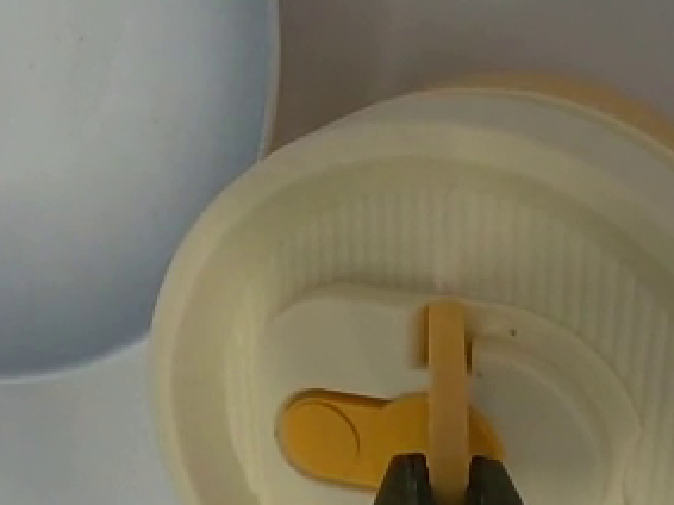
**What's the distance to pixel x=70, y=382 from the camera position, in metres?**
0.262 m

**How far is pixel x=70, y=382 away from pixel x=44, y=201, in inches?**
2.1 in

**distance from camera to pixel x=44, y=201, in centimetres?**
23.5 cm

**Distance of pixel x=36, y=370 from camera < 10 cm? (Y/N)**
N

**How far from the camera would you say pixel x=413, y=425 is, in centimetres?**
14.6 cm

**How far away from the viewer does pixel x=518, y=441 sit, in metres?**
0.142 m

